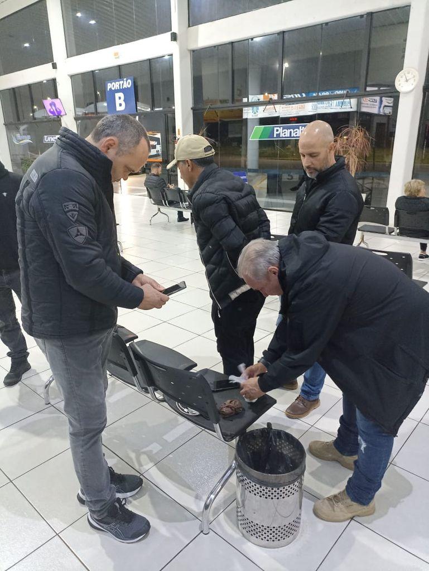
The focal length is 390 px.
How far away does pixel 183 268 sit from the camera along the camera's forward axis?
5.35 m

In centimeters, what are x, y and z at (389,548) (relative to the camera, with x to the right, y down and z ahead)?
(71, 106, 157)

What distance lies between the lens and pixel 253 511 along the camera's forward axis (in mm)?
1564

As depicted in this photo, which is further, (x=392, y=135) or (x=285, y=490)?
(x=392, y=135)

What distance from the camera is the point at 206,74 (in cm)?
991

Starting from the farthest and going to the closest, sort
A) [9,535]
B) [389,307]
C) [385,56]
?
[385,56], [9,535], [389,307]

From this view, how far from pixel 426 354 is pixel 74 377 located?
4.23 ft

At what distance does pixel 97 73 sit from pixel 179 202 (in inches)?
275

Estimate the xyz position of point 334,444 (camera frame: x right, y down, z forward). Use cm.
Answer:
(62, 83, 203)

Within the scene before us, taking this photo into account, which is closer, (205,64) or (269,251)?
(269,251)

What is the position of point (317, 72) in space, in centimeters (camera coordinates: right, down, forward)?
(216, -447, 820)

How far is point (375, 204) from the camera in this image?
27.3ft

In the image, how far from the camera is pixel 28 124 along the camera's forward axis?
50.2 ft

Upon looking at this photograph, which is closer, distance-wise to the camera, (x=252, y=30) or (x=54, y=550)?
(x=54, y=550)

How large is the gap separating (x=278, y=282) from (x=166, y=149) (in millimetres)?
10852

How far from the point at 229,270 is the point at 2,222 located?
145cm

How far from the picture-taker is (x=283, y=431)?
1.70m

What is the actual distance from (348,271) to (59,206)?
97cm

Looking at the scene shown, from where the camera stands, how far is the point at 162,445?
2168mm

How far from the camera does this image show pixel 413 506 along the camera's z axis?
1754 millimetres

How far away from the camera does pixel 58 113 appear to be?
43.9 ft

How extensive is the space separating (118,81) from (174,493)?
36.9ft

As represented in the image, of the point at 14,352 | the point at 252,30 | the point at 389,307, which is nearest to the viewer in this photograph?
the point at 389,307
